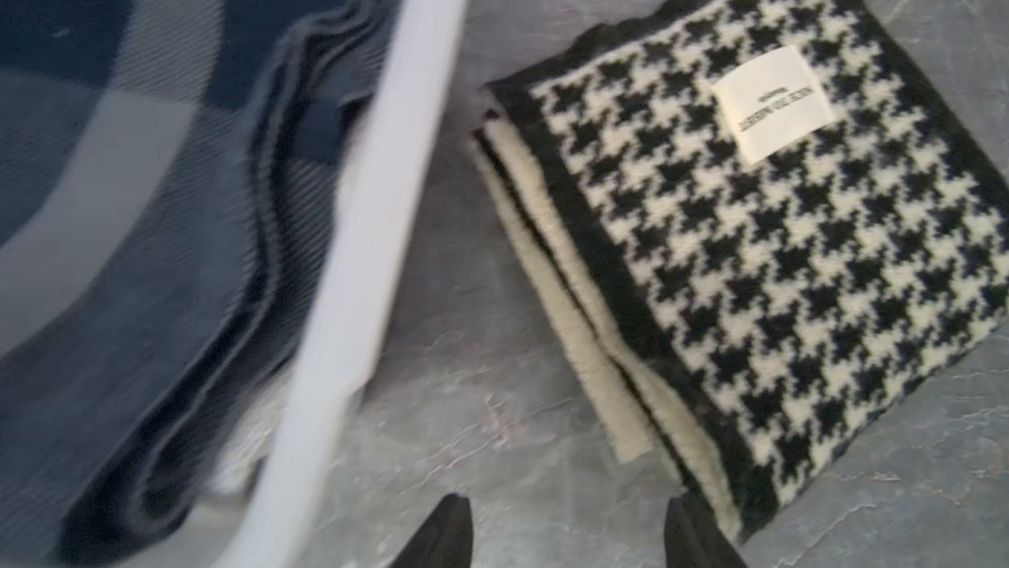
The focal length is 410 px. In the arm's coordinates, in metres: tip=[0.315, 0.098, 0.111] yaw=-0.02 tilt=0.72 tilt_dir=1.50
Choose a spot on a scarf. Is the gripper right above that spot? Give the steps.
Scarf: pixel (106, 186)
Spot straight below the gripper: (552, 468)
Error right in the image ≈ -0.157 m
Error up in the image ≈ 0.093 m
Image right, in the arm's axes = (cos(yaw), sin(yaw)) = (cos(-0.02), sin(-0.02)) = (1.000, -0.020)
Image up, in the arm's axes = (-sin(yaw), cos(yaw)) = (0.020, 1.000)
Move = error right × image right + error up × image up = -0.157 × (1.000, -0.020) + 0.093 × (0.020, 1.000) = (-0.155, 0.096) m
Goal = tip + move = (0.315, 0.098) + (-0.155, 0.096) = (0.160, 0.194) m
Length of the move = √((-0.155)² + 0.096²) = 0.182 m
Lined up (within 0.02 m)? 0.182 ≥ 0.02, so no
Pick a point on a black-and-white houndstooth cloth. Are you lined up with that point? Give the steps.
Black-and-white houndstooth cloth: pixel (766, 236)
Spot straight below the gripper: (552, 468)
Error right in the image ≈ 0.089 m
Error up in the image ≈ 0.092 m
Image right, in the arm's axes = (cos(yaw), sin(yaw)) = (cos(-0.02), sin(-0.02)) = (1.000, -0.020)
Image up, in the arm's axes = (-sin(yaw), cos(yaw)) = (0.020, 1.000)
Move = error right × image right + error up × image up = 0.089 × (1.000, -0.020) + 0.092 × (0.020, 1.000) = (0.091, 0.090) m
Goal = tip + move = (0.315, 0.098) + (0.091, 0.090) = (0.406, 0.188) m
Length of the move = √(0.091² + 0.090²) = 0.128 m
Lined up (within 0.02 m)? 0.128 ≥ 0.02, so no
